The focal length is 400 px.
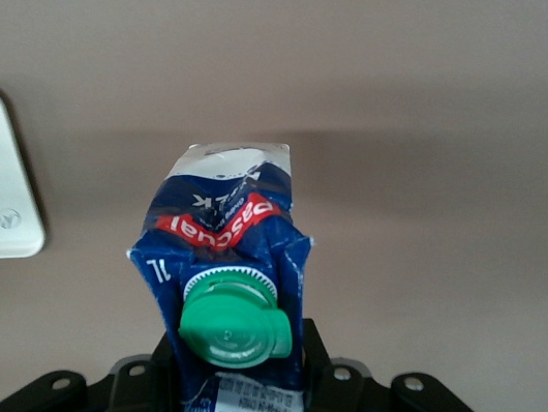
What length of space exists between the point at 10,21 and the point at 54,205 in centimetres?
20.7

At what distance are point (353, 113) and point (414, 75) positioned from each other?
75 mm

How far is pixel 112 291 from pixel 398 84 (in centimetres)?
44.8

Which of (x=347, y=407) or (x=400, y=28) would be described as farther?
(x=400, y=28)

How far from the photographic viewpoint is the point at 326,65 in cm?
41.8

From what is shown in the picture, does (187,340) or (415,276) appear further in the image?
(415,276)

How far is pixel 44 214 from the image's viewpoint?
49.3 cm

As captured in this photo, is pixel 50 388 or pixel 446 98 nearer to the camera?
pixel 50 388

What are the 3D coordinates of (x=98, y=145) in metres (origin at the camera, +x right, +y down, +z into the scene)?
(-0.201, -0.069, 0.455)

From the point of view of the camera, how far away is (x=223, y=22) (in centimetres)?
39.9

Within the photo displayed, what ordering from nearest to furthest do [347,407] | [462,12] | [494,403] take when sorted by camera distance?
[347,407], [462,12], [494,403]

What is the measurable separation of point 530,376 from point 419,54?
53.5 centimetres

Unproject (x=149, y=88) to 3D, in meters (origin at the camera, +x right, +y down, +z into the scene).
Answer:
(-0.134, -0.127, 0.427)

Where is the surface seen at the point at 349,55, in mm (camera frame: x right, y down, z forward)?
(80, -158, 414)

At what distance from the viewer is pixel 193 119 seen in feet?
1.451

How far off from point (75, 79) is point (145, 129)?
0.287 ft

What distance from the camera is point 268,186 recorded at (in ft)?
0.533

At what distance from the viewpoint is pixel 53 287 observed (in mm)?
542

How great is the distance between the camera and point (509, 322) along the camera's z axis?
57.6 centimetres

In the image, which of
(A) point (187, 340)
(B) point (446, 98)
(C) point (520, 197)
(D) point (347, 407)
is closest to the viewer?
(D) point (347, 407)

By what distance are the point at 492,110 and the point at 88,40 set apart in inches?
17.39

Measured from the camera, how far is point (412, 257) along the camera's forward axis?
52.5 centimetres

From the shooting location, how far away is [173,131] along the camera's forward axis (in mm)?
449
